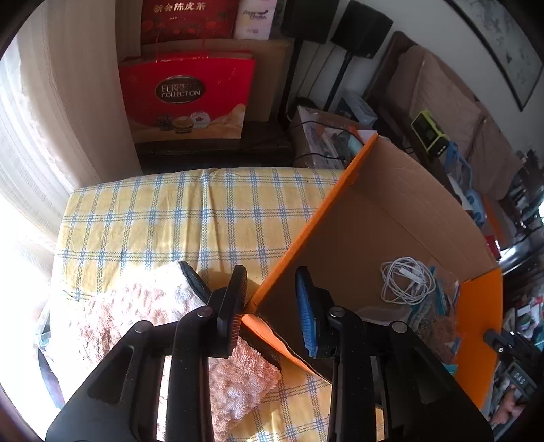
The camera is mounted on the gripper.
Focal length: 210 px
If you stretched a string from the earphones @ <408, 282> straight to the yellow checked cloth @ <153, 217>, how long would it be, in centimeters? Close to 31.6cm.
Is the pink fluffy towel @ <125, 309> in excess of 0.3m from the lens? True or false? false
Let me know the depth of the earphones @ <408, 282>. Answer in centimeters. 22.2cm from the camera.
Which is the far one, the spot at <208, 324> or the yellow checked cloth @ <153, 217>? That's the yellow checked cloth @ <153, 217>.
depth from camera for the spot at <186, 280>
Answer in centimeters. Maybe 13.6cm.
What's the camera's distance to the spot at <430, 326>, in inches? About 7.3in from the camera.
